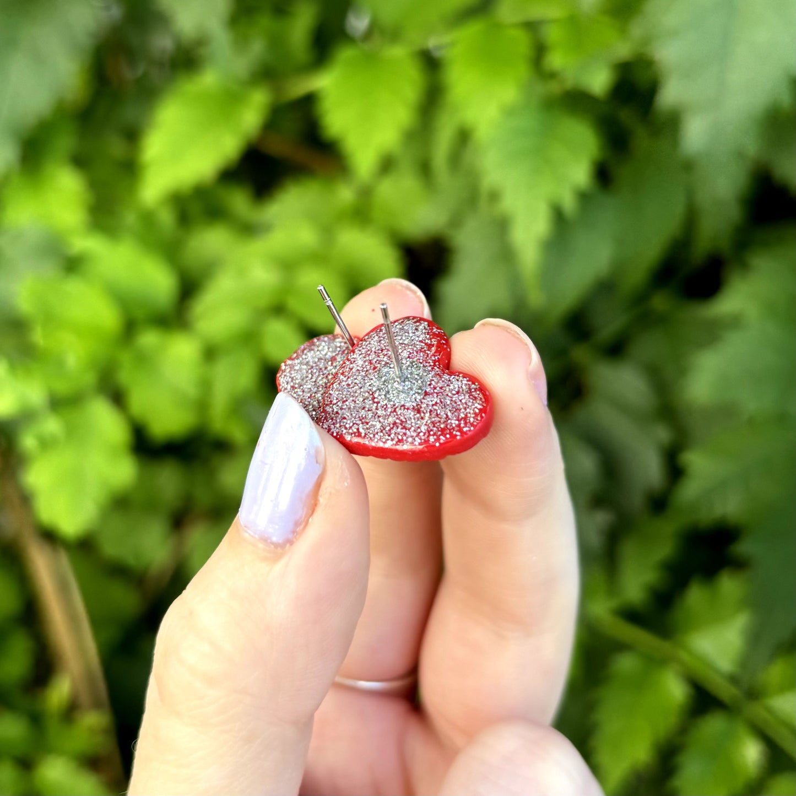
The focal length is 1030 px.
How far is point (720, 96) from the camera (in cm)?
12.7
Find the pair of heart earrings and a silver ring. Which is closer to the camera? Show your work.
Pair of heart earrings: at (388, 390), depth ≈ 11.4 cm
Silver ring: at (382, 685), depth ≈ 15.6 cm
Compare the depths: 11.4 < 15.6
Closer: pair of heart earrings
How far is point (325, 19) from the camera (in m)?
0.207
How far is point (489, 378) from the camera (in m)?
0.117
